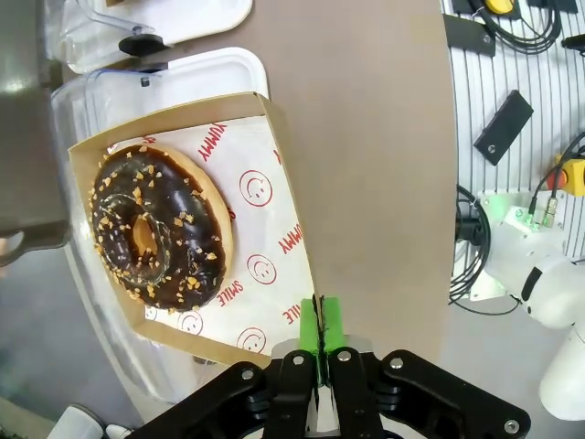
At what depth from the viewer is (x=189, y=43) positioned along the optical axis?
0.40 meters

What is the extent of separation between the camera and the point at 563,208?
1.780 feet

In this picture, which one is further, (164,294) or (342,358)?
(164,294)

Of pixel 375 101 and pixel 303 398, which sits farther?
pixel 375 101

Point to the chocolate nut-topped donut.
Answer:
(160, 233)

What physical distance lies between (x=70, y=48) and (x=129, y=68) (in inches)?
5.25

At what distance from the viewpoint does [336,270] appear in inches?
19.47

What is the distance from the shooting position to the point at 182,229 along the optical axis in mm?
142

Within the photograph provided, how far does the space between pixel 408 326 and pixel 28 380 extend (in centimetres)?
340.2

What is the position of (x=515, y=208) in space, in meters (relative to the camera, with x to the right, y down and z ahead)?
(0.441, -0.030, 0.551)

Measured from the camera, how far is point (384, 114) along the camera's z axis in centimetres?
41.5

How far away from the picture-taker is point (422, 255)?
1.562 feet

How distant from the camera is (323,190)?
1.499 ft

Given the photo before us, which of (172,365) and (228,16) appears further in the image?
(172,365)

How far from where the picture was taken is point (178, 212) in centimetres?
14.0

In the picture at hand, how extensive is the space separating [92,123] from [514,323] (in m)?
1.55

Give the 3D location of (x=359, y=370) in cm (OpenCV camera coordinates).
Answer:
(2.1, 4.6, 9.5)

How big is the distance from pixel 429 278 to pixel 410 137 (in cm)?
22.1
